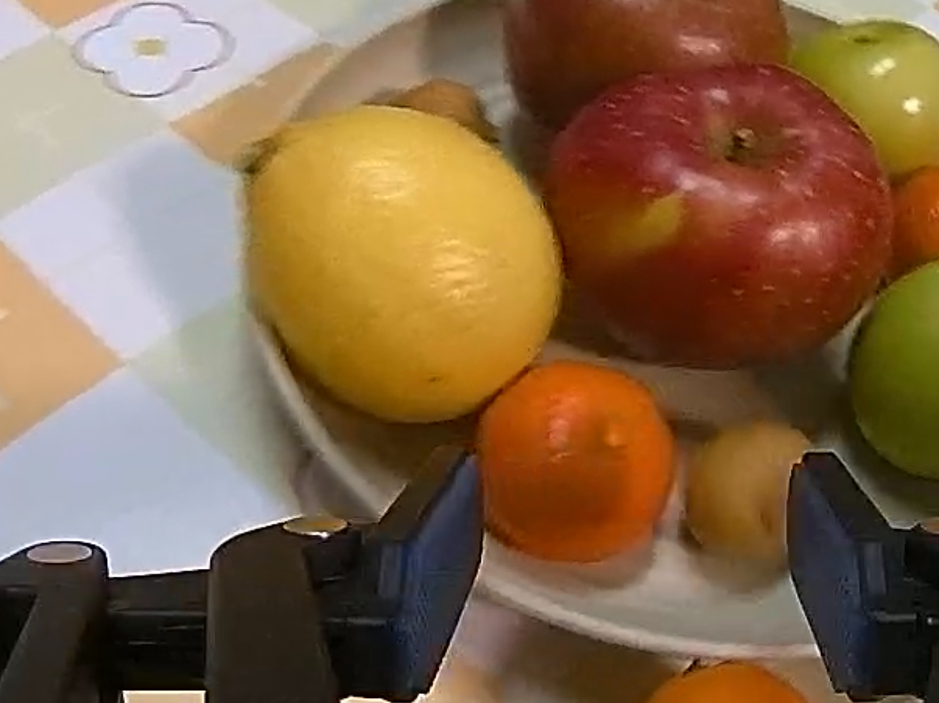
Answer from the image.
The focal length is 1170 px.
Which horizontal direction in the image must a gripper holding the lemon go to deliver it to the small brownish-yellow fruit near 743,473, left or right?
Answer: right
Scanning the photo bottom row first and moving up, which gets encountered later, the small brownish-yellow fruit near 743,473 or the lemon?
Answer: the lemon
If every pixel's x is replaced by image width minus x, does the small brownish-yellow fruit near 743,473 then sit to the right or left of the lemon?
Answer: left
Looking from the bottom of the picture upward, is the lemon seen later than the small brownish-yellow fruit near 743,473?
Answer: yes
